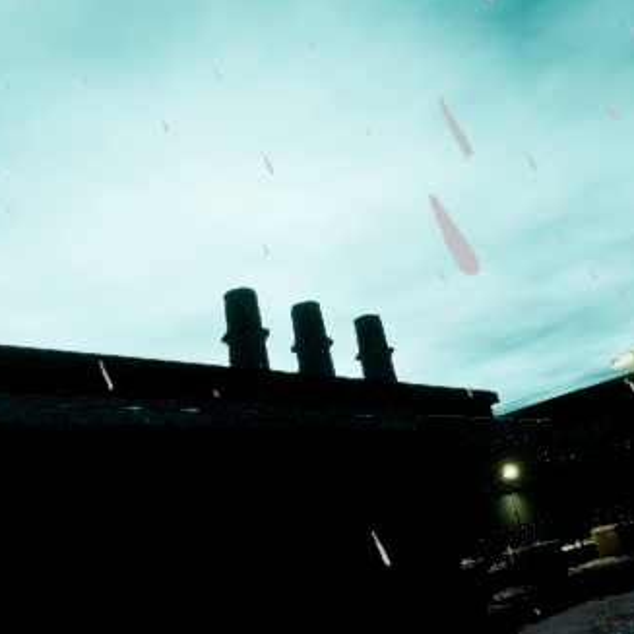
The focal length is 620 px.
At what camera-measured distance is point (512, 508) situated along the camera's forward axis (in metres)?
24.2

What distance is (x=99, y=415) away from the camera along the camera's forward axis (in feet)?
13.9

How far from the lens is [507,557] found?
19.2m

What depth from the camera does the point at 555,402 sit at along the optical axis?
162ft

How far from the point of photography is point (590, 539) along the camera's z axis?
25.9 metres

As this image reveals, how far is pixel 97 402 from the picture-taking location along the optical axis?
4304mm

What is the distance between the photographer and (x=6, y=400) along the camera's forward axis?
3.89 metres
